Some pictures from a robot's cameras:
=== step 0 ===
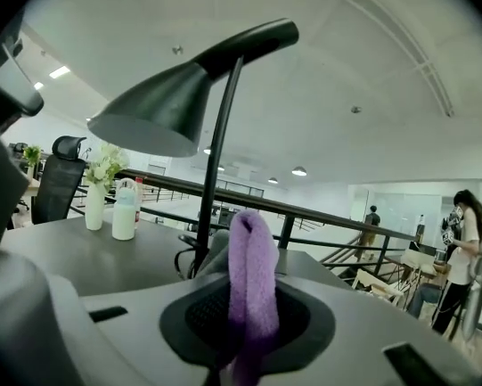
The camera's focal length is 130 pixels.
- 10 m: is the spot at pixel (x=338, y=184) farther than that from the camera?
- No.
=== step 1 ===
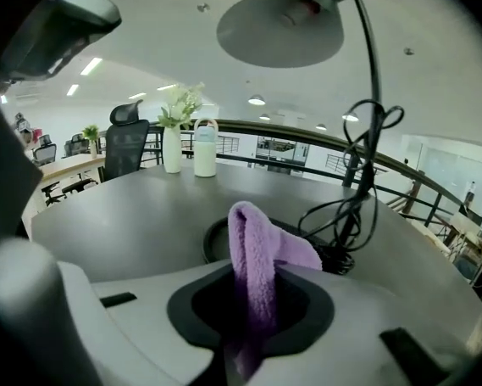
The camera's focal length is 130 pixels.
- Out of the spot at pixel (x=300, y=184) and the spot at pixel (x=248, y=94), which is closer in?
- The closer one is the spot at pixel (x=300, y=184).
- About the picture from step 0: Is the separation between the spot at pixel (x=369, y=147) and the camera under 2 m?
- No.
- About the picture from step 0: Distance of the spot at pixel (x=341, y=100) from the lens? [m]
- The spot at pixel (x=341, y=100) sits about 2.35 m away.
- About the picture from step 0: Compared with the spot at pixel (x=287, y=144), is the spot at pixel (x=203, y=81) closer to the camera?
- Yes.
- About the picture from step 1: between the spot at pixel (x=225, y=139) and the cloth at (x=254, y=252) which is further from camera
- I think the spot at pixel (x=225, y=139).
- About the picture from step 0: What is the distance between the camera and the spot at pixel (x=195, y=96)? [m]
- Maybe 0.15 m.
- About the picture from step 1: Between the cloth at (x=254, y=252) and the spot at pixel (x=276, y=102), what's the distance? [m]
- It comes to 6.82 m.
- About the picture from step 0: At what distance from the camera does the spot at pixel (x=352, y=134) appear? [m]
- The spot at pixel (x=352, y=134) sits about 3.26 m away.
